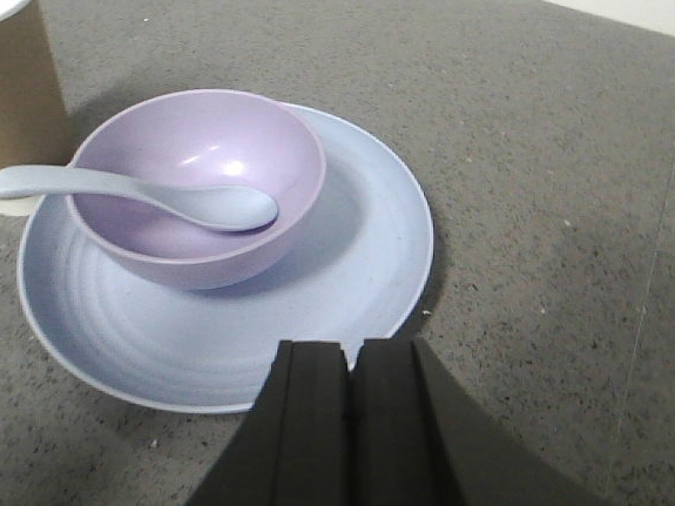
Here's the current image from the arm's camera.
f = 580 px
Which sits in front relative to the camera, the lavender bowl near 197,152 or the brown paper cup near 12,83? brown paper cup
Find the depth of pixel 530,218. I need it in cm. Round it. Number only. 38
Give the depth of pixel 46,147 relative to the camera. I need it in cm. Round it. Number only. 34
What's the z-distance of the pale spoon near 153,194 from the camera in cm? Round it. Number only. 32
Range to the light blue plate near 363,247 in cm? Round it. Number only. 35
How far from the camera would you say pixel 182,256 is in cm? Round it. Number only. 33
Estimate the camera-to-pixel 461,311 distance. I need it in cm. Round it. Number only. 33
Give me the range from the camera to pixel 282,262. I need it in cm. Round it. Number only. 34
